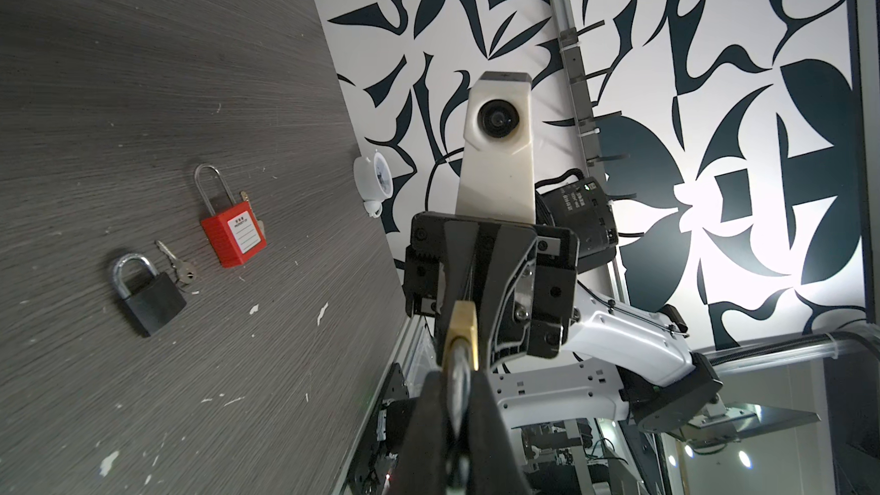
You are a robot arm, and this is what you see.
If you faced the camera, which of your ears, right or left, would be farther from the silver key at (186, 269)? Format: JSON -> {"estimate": "left"}
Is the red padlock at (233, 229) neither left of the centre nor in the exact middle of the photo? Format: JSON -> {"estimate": "no"}
